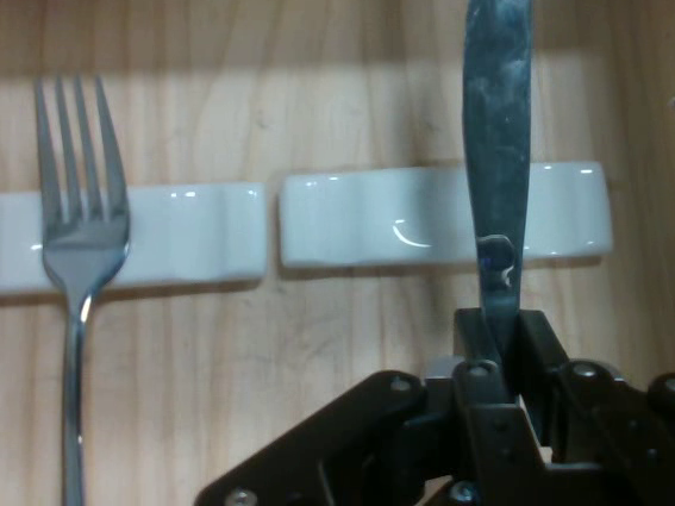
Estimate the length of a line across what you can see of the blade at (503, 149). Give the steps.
True span: about 1.5 cm
Edge pixels: (466, 149), (529, 150)
Apparent span = sqrt((529 - 466)^2 + (150 - 149)^2) = 63 px
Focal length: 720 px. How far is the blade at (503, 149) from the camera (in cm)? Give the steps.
Depth = focal length * true span / apparent span = 720 * 1.5 / 63 = 17.1 cm
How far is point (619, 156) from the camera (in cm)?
26.2
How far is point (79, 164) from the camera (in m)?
0.247
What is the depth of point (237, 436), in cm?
23.8
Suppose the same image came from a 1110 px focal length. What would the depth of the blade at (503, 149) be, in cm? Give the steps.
Depth = focal length * true span / apparent span = 1110 * 1.5 / 63 = 26.4 cm
